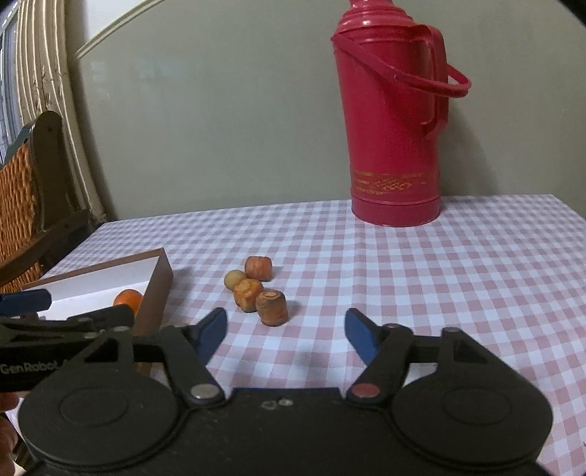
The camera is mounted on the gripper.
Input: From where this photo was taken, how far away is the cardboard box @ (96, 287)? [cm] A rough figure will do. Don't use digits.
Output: thirty-four centimetres
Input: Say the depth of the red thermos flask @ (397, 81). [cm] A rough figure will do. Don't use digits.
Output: twenty-four centimetres
